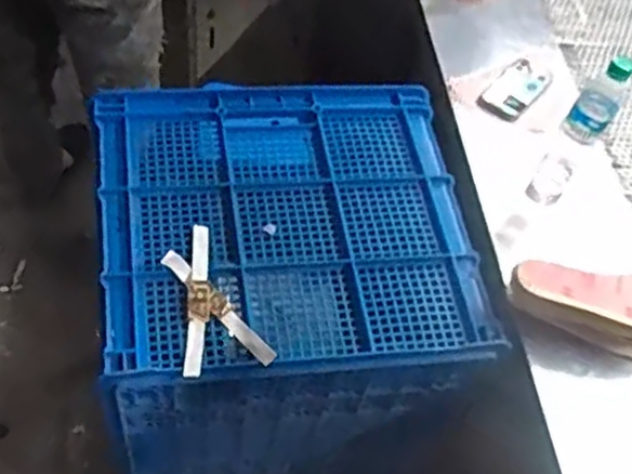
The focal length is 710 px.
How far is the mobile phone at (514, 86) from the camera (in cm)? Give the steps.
Edge pixels: (530, 61), (485, 111)
True size parallel to the image plane ≈ 11.8 cm
Size in the image = √((530 - 485)² + (111 - 61)²) = 67 px
Distance from the camera = focal length × true size / size in the image = 710 × 11.8 / 67 = 125.0 cm
